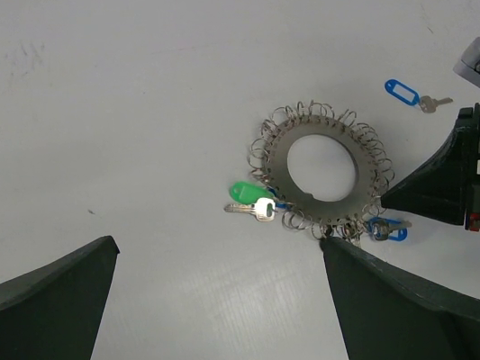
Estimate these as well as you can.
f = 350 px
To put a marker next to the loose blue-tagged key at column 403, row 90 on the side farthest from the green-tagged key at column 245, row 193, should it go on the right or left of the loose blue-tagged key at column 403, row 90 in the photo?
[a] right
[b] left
[a]
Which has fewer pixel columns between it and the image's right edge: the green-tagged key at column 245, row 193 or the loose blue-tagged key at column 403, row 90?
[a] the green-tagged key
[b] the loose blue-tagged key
[b]
